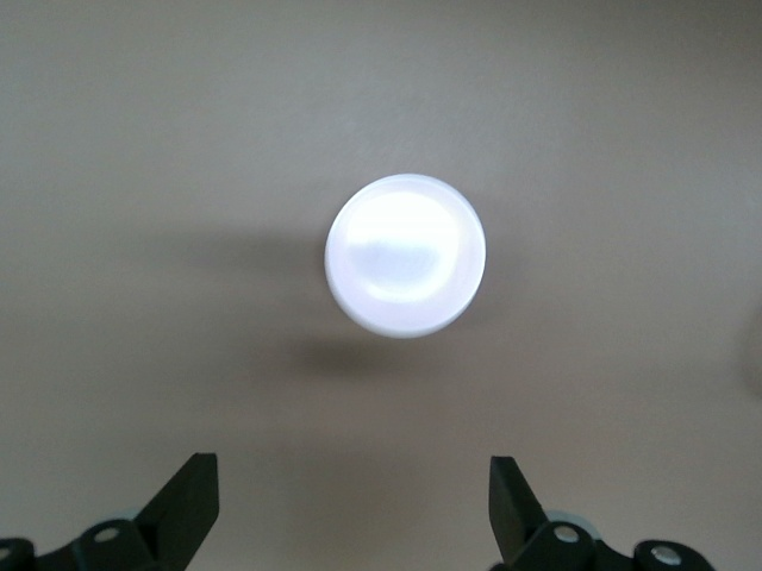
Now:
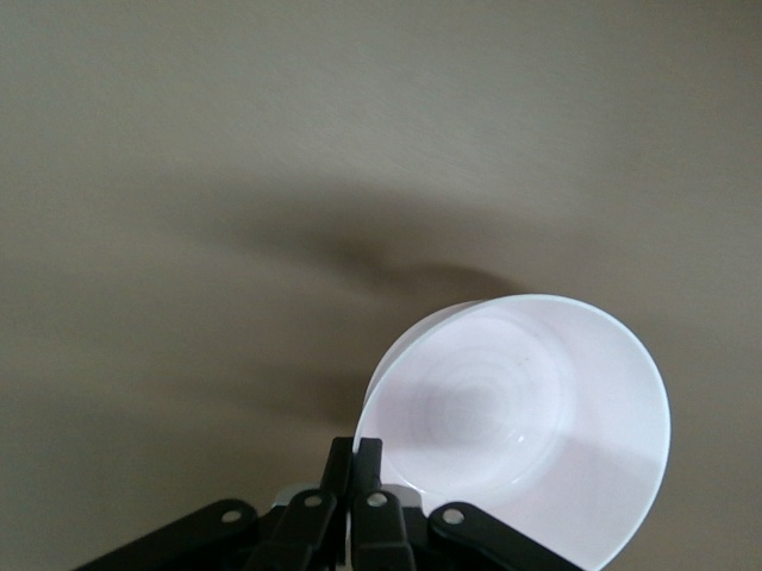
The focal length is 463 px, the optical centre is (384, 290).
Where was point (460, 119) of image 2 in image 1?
[487, 122]
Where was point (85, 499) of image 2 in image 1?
[272, 407]
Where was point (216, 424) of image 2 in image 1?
[356, 339]
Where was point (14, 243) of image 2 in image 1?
[219, 238]
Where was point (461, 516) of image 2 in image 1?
on the gripper
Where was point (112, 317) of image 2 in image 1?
[284, 277]
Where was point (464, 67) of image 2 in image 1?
[486, 91]
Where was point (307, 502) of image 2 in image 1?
on the gripper
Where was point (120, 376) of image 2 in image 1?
[291, 316]
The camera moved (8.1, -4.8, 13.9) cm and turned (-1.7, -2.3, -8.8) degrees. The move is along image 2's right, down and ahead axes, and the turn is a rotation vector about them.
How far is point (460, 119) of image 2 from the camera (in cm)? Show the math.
Match in image 1: (487, 122)
Lens distortion: small
Corrected for the turn = (487, 122) rotated by (1.7, 2.3, 8.8) degrees = (534, 124)
Parallax in x = 534 - 460 = 74 px
Pixels from centre = 534 - 384 = 150 px
Depth = (focal length * move right - pixels from centre * move ahead) / parallax = (463 * 8.1 - 150 * 13.9) / 74 = (3750.3 - 2085) / 74 = 1665.3 / 74 = 22.5 cm
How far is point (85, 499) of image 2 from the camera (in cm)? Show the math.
Match in image 1: (272, 407)
Lens distortion: small
Corrected for the turn = (272, 407) rotated by (1.7, 2.3, 8.8) degrees = (277, 375)
Parallax in x = 277 - 85 = 192 px
Pixels from centre = 277 - 384 = -107 px
Depth = (focal length * move right - pixels from centre * move ahead) / parallax = (463 * 8.1 - (-107) * 13.9) / 192 = (3750.3 - (-1487.3)) / 192 = 5237.6 / 192 = 27.3 cm
